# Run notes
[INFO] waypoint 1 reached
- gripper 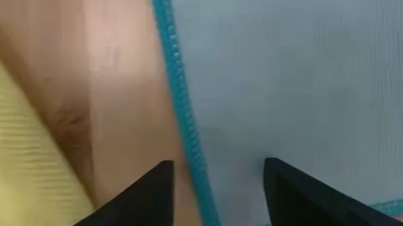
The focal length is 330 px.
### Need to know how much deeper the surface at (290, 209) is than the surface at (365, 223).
The surface at (290, 209) is 0.021m farther back.

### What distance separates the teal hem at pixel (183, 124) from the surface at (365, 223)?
Close to 0.060m.

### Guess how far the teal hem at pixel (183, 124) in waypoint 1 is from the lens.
About 0.107m from the camera.

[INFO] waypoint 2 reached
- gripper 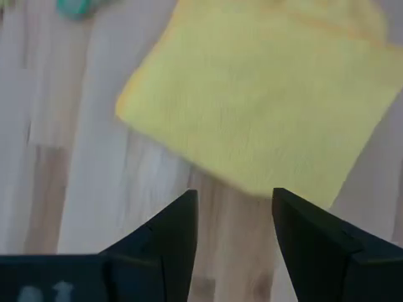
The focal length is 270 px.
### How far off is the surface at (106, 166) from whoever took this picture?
I'd estimate 0.222m.

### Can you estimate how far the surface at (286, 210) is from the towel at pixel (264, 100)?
Estimated: 0.124m.

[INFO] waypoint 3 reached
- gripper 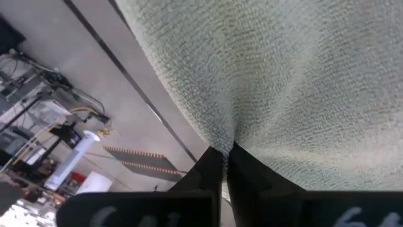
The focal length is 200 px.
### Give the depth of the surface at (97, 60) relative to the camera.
1.721m, roughly.

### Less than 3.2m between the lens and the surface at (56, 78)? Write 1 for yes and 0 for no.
1

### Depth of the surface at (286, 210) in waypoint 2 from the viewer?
I'd estimate 0.089m.

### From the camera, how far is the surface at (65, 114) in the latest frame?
Around 2.558m.

